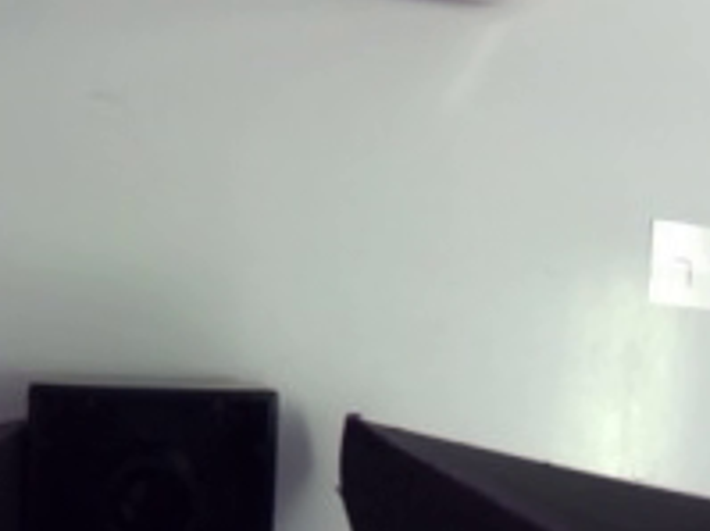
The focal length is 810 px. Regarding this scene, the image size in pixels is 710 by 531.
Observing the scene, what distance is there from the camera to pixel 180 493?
0.11m

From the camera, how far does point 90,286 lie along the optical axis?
0.12 metres

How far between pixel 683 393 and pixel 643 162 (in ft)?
0.14

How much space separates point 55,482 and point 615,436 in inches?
3.67

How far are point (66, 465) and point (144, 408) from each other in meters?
0.01

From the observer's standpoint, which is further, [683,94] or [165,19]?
[683,94]

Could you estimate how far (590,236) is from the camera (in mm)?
138

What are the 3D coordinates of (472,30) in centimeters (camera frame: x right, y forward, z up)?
(2.1, 13.6, 4.0)

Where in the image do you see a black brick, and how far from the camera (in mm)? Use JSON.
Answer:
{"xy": [151, 500], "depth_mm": 113}

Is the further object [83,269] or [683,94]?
[683,94]

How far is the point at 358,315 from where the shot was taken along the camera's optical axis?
0.418 feet

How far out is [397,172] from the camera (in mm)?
131

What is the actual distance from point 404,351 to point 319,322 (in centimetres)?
1.5

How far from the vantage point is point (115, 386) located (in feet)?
0.37

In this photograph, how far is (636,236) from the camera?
5.50 inches

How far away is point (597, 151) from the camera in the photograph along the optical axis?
0.457ft

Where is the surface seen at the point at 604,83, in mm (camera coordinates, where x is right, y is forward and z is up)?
(46, 141, 32)
